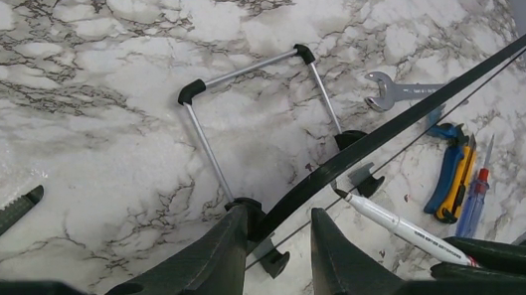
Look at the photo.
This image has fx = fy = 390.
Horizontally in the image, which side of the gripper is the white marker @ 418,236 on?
right
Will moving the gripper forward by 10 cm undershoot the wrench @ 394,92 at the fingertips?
yep
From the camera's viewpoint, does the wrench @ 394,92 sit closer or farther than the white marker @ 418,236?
farther
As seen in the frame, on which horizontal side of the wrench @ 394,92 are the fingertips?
left
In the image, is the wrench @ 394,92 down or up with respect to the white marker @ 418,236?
up
